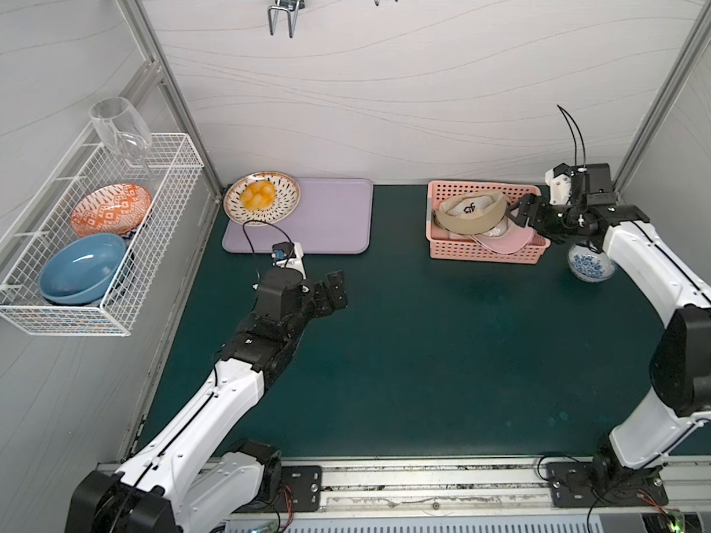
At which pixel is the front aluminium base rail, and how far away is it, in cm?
(468, 489), 76.1 cm
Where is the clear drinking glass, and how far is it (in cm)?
(131, 135), 69.9 cm
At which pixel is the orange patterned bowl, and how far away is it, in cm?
(119, 208), 72.9 cm
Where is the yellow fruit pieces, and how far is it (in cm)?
(260, 194), 116.0 cm
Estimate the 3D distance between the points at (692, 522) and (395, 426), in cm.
53.4
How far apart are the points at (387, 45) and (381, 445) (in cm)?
83.2
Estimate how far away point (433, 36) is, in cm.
92.7
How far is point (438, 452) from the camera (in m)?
0.79
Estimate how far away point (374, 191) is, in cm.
121.4
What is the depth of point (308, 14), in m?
0.89
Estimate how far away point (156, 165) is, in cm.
74.1
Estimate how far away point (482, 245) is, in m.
0.95
